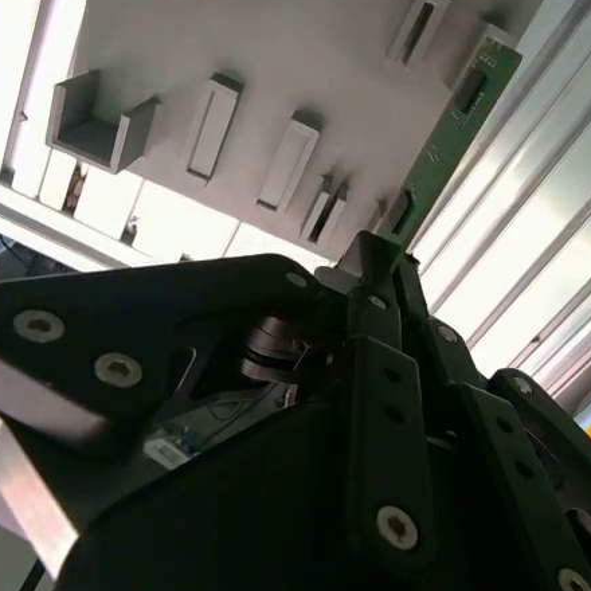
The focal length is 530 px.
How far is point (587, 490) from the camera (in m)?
0.10
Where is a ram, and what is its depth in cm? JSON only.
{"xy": [458, 124], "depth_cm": 15.5}
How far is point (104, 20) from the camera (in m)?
0.27
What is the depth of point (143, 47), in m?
0.28
